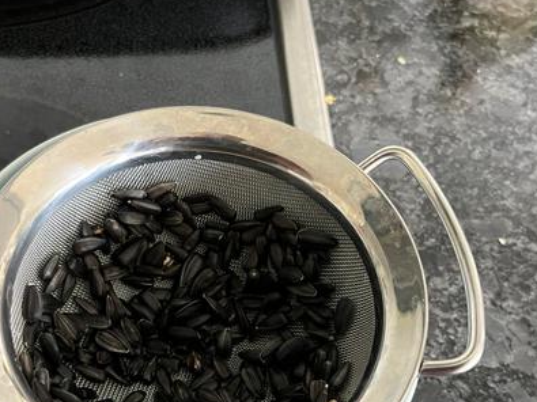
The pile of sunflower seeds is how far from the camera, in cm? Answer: 39.8
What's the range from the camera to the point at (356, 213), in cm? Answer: 39.1
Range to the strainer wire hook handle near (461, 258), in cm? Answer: 38.1
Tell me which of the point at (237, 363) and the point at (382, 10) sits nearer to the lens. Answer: point at (237, 363)
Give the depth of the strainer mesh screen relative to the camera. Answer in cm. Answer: 41.9
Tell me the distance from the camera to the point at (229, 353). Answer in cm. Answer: 40.2
